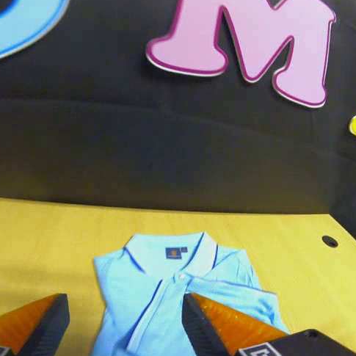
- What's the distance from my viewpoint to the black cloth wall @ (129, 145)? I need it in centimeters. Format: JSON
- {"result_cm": 37.4}
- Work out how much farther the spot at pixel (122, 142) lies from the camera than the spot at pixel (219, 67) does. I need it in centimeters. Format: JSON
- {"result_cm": 6.0}
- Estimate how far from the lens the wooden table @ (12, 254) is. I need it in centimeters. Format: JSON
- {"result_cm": 29.1}
